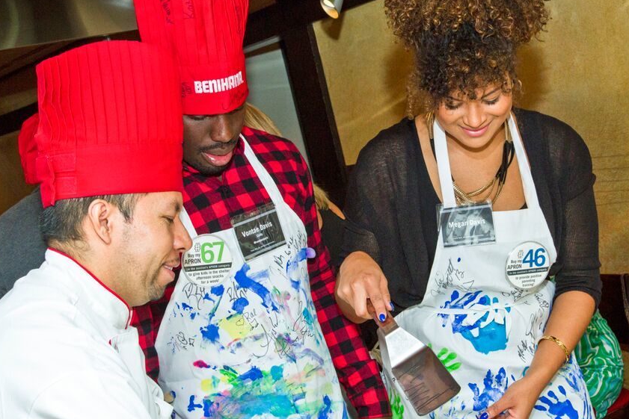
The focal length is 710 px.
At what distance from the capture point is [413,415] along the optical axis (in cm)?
150

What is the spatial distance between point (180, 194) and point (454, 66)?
1.91ft

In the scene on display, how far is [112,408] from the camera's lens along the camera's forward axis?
854 millimetres

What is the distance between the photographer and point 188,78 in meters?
1.37

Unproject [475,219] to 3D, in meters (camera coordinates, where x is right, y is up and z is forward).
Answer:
(0.34, -0.02, 1.48)

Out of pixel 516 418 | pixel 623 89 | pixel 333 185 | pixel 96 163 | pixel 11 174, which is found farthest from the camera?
pixel 11 174

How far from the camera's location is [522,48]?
7.41 ft

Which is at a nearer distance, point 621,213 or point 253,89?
point 621,213

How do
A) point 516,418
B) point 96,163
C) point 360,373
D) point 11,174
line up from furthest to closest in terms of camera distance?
point 11,174, point 360,373, point 516,418, point 96,163

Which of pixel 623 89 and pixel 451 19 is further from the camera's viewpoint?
pixel 623 89

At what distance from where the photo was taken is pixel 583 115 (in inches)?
85.8

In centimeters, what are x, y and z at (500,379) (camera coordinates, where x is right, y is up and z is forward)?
(38, -34, 144)

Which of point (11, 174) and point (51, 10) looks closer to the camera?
point (51, 10)

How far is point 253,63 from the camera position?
10.9 ft

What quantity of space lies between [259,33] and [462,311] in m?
2.09

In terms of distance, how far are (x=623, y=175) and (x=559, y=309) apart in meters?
0.84

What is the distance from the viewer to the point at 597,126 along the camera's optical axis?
214 centimetres

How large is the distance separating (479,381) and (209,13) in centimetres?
91

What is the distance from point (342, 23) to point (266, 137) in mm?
1377

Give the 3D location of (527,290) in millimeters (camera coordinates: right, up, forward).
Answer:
(443, -168, 1474)

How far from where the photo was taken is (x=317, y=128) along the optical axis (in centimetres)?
313

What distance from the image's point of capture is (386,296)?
1.36 meters

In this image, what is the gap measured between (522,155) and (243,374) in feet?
2.40
